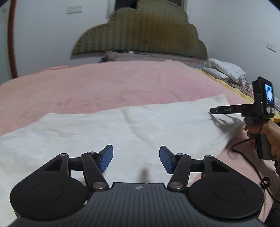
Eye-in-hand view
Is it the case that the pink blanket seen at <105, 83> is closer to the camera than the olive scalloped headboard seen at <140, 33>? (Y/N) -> Y
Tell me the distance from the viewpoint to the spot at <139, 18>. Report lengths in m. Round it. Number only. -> 1.21
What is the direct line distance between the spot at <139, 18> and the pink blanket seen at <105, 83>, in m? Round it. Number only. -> 1.31
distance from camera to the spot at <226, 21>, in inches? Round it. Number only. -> 54
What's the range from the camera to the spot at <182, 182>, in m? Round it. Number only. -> 0.06
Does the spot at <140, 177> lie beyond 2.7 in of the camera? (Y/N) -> Y
